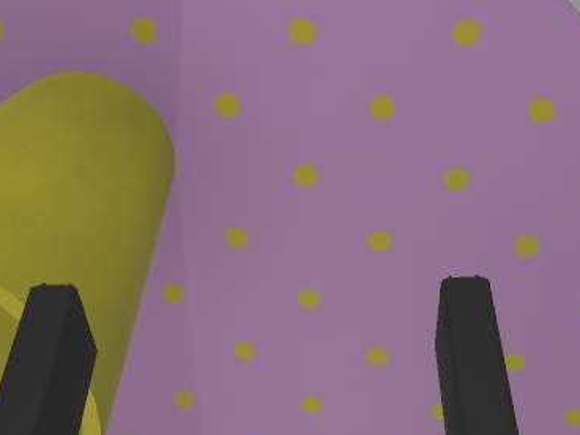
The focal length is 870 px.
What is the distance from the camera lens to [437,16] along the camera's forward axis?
0.203 m

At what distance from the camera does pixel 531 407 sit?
25.8 centimetres

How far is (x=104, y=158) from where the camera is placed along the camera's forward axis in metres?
0.185

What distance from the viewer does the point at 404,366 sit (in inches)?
10.06

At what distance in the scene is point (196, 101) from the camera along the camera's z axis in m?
0.221

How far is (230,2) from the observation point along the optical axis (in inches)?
8.14
